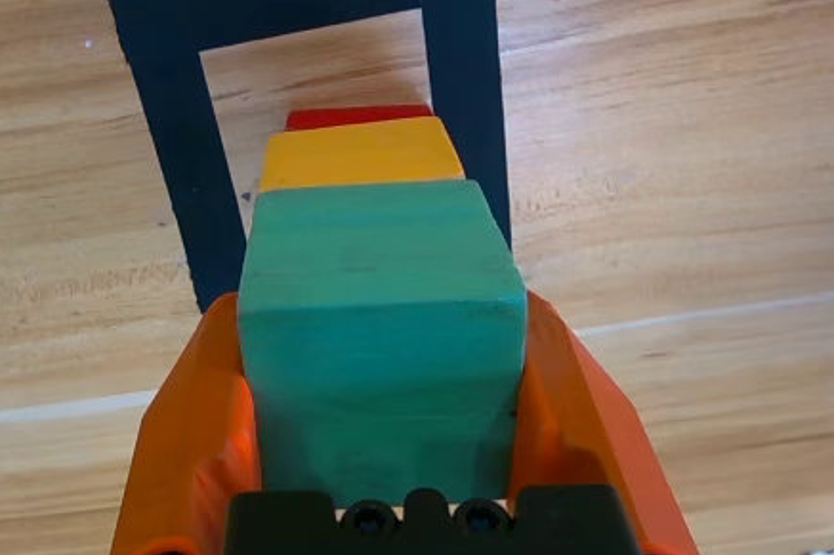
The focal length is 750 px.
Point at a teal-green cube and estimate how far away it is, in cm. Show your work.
Pixel: (382, 292)
Opposite edges: (242, 351), (524, 337)
Apparent size = √((524 − 242)² + (351 − 337)²) = 282 px
Real size ≈ 4.5 cm
Distance from the camera = focal length × real size ÷ apparent size = 750 × 4.5 ÷ 282 = 12.0 cm
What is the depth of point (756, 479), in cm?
27.9
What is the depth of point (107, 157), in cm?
22.2
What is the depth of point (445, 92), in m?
0.213
